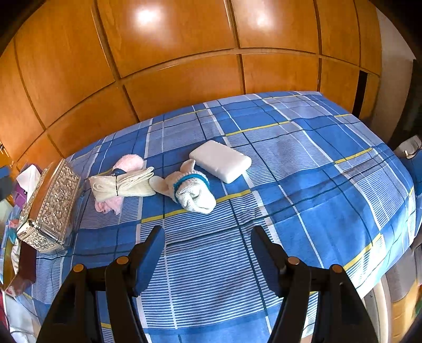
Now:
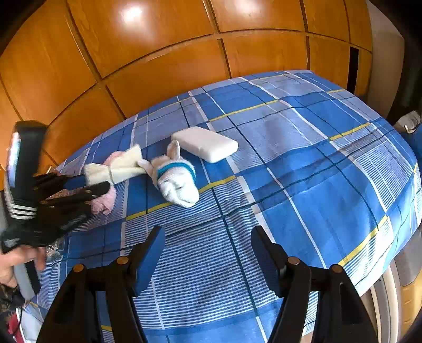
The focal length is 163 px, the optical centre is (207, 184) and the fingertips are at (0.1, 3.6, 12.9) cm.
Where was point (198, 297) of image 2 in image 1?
[213, 298]
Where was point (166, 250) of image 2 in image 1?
[184, 253]
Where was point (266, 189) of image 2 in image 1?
[277, 204]
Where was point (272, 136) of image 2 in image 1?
[283, 156]
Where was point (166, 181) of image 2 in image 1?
[183, 193]
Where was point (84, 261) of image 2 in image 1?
[89, 260]
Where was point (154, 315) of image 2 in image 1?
[168, 315]
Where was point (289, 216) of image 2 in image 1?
[297, 229]
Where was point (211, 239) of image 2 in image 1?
[228, 246]
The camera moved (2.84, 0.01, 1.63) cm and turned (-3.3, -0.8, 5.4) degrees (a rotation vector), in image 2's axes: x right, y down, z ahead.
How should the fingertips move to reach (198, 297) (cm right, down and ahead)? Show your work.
Same point in image 1: (213, 298)
Lens distortion: too large to triangulate
Depth by eye: about 13.0 cm
Right of the camera: about -0.9 cm
Down from the camera: about 11.0 cm
Offset = (right, down, depth) - fingertips = (-0.9, 11.0, 13.0) - (0.1, 3.6, 12.9) = (-1.0, 7.4, 0.1) cm
If I closed now, would that point be between the fingertips? no
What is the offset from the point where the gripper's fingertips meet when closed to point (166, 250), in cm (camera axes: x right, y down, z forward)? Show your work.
Same point in image 1: (184, 253)
Lens distortion: too large to triangulate
Depth by eye: about 16.9 cm
Right of the camera: about -4.6 cm
Down from the camera: about 7.4 cm
Offset = (right, down, depth) - fingertips = (-4.6, 7.4, 16.9) - (0.1, 3.6, 12.9) = (-4.7, 3.8, 4.0) cm
If I closed now, would that point be between the fingertips? no
